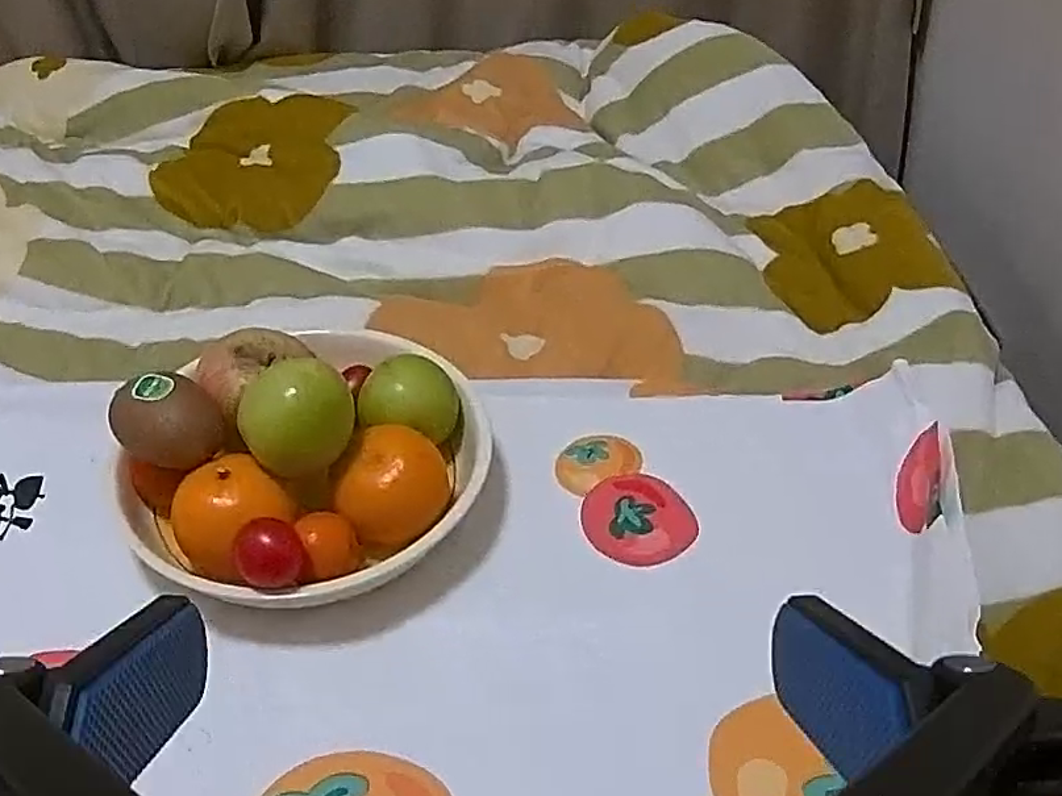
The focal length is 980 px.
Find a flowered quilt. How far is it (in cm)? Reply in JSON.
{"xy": [334, 199], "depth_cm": 106.5}
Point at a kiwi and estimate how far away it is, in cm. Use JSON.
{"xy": [165, 416], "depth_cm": 45.8}
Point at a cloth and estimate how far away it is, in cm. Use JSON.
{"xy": [599, 645], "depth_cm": 43.7}
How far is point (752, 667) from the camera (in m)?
0.422
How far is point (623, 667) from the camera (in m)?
0.427
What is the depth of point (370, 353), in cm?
56.7
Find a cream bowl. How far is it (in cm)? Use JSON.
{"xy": [475, 475], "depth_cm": 47.8}
